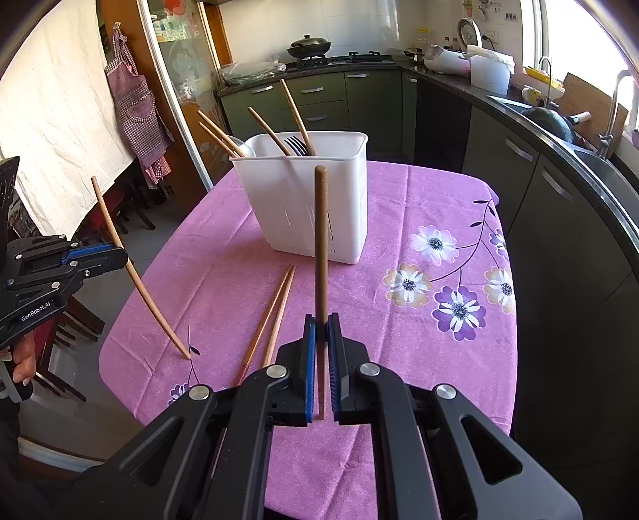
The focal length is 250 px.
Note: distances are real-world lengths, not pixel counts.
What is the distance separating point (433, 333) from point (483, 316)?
0.07 metres

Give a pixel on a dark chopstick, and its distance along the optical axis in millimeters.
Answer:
[320, 240], 107 millimeters

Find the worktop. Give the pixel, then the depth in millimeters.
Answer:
[399, 200], 394 millimeters

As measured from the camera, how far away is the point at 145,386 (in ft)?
0.81

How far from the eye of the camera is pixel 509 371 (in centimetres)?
19.6

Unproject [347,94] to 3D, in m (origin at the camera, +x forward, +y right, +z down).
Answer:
(1.407, 0.209, -1.172)

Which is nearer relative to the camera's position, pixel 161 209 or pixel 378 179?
pixel 378 179

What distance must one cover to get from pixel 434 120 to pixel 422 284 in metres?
1.20

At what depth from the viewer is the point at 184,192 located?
54.52 inches

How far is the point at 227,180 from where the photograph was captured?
1.750 ft

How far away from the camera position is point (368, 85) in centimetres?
133.8

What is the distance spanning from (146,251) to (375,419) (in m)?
2.06

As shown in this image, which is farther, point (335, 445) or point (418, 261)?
point (418, 261)

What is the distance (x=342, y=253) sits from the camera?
1.022 feet

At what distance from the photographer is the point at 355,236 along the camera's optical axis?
0.28 metres

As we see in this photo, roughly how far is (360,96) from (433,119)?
2.043ft

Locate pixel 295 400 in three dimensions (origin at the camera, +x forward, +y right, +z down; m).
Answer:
(0.072, -0.007, 0.044)

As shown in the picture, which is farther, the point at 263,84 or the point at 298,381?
the point at 263,84

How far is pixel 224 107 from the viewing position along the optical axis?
1426 mm
